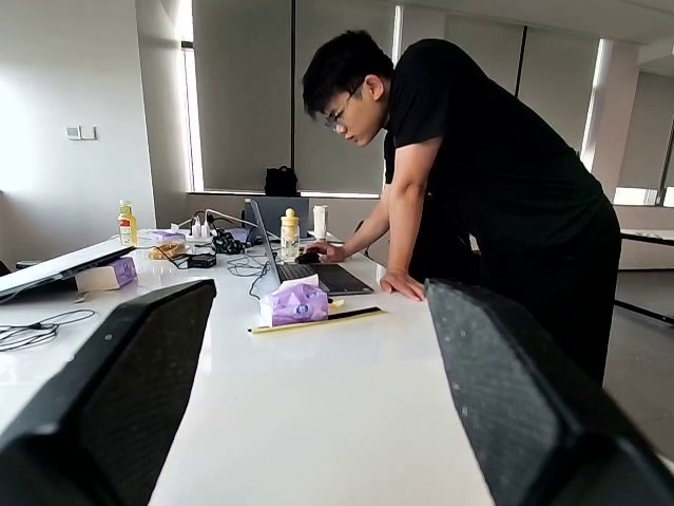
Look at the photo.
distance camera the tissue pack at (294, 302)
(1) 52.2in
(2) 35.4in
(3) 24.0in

3

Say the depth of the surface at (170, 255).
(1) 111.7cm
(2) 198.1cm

1

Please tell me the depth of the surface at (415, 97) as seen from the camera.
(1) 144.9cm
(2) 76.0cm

2

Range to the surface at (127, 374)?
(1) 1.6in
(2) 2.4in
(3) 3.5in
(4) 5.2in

2

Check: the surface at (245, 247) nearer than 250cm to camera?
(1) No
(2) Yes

2

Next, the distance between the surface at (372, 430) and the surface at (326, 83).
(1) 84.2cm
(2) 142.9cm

1

